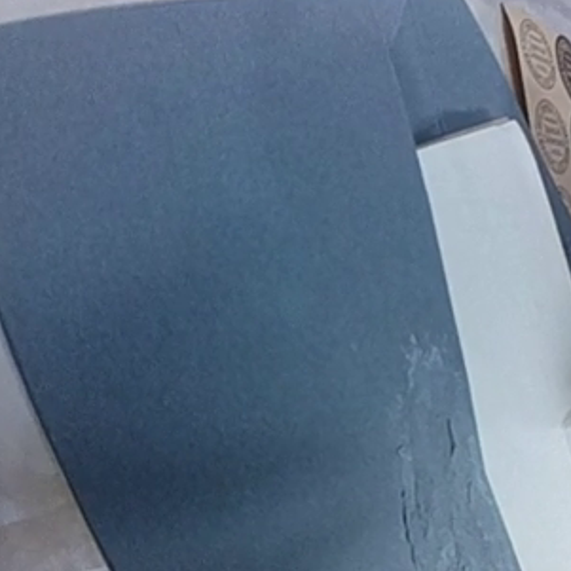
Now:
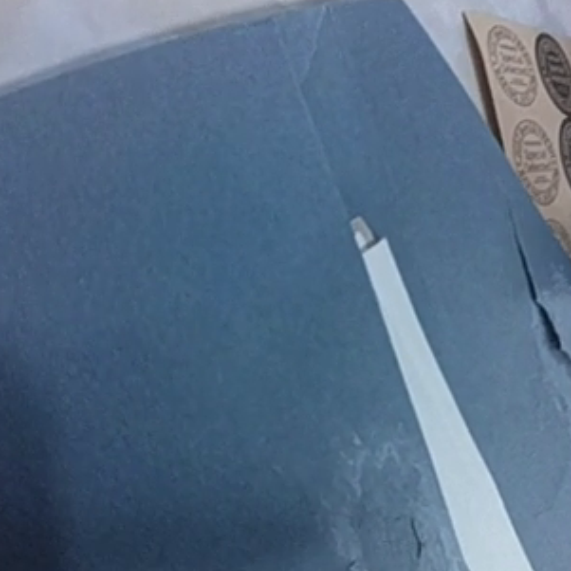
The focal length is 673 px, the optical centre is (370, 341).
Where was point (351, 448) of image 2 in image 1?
[409, 345]
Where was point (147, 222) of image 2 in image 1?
[273, 125]
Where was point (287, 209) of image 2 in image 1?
[373, 138]
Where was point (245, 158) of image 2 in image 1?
[345, 92]
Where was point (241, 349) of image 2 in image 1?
[335, 241]
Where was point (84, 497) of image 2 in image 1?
[208, 336]
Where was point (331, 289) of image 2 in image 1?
[401, 208]
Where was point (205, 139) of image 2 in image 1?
[317, 71]
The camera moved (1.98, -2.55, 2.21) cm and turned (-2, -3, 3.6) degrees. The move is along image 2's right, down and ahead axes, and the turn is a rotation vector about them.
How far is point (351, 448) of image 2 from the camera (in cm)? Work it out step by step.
Same point in image 1: (409, 345)
Lens distortion: small
With the camera's turn undone = (409, 345) rotated by (2, 3, -3.6) degrees = (444, 318)
Disparity in y = 318 - 448 = -130 px
Pixels from centre = 318 - 341 = -23 px
Depth = (focal length * move down - pixels from centre * move ahead) / disparity = (673 * (-2.55) - (-23) * 2.21) / (-130) = (-1716.15 - (-50.83)) / (-130) = -1665.32 / (-130) = 12.8 cm
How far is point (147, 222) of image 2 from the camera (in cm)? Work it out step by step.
Same point in image 1: (273, 125)
Lens distortion: too large to triangulate
Estimated depth: about 9.9 cm
